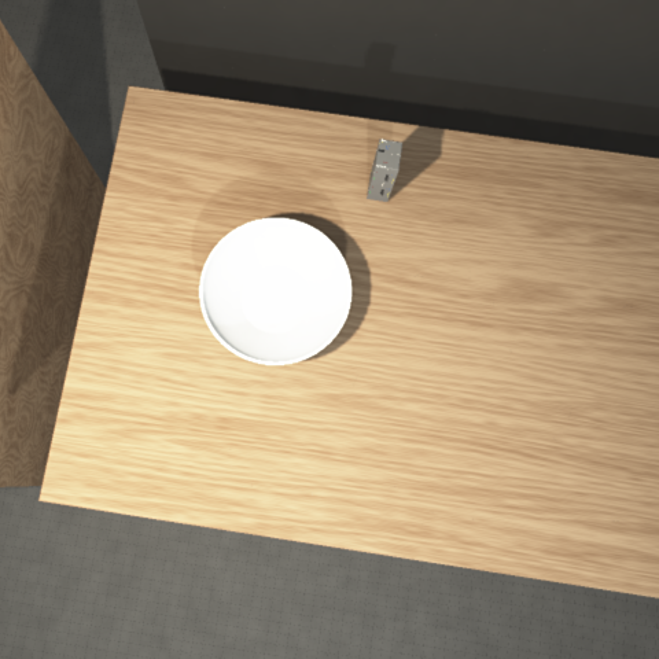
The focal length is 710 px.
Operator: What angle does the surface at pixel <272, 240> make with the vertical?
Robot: 47 degrees
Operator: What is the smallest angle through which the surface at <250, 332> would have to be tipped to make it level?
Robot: 36 degrees
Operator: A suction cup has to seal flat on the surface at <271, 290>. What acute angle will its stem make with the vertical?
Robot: 0 degrees
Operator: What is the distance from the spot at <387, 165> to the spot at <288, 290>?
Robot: 259 mm
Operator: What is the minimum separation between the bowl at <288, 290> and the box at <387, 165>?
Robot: 119 mm
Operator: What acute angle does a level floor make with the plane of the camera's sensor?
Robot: 12 degrees
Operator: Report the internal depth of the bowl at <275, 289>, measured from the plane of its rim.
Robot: 61 mm
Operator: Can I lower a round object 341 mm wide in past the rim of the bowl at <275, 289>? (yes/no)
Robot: no
